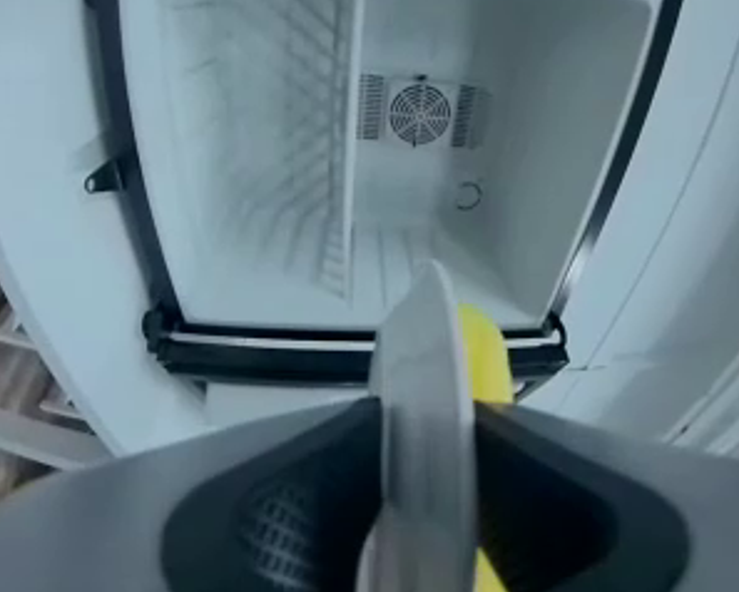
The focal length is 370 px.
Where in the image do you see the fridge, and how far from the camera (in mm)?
(546, 120), 365 mm

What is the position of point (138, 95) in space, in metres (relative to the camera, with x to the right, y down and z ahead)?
(-0.191, -0.148, 0.254)

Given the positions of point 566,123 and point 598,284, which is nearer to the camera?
point 566,123

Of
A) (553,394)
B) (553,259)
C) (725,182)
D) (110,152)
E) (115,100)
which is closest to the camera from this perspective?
(115,100)

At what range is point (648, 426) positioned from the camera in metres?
2.148

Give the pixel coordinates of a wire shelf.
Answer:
(304, 95)

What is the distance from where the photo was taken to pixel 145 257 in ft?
1.267

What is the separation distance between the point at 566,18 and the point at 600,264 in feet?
3.815

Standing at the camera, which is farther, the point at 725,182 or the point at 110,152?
the point at 725,182

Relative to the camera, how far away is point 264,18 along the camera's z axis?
367 millimetres

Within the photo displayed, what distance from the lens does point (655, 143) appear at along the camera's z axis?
88.3cm

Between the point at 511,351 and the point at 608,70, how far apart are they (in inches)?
12.54

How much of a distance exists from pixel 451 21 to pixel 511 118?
0.512ft

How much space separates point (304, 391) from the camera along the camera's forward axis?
1.405ft

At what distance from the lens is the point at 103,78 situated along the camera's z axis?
249 mm

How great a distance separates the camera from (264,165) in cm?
50.2

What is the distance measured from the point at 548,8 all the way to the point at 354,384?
18.72 inches

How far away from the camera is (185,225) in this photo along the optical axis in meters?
0.375

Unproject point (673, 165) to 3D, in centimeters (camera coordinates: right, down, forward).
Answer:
(99.2, -39.5, 93.2)
